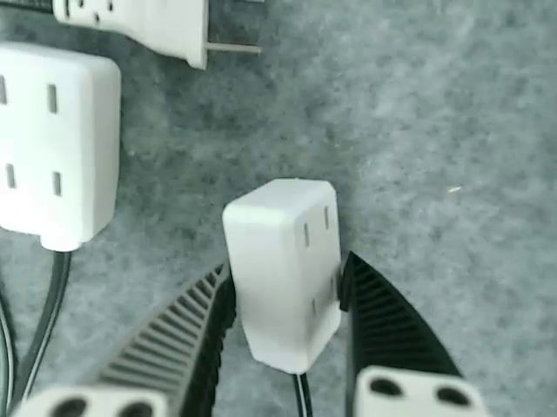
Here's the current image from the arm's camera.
Q: From where the camera is, is the outlet socket at (x=283, y=242) the more distant one compared to the spot at (x=357, y=234)?
A: no
Q: How far does the two-prong plug at (x=156, y=27) lie from the point of view of this shot? A rough figure will do.
A: around 0.10 m
Q: what is distance of the wider socket block at (x=51, y=148) to the camera
A rough figure will do.
A: around 0.10 m
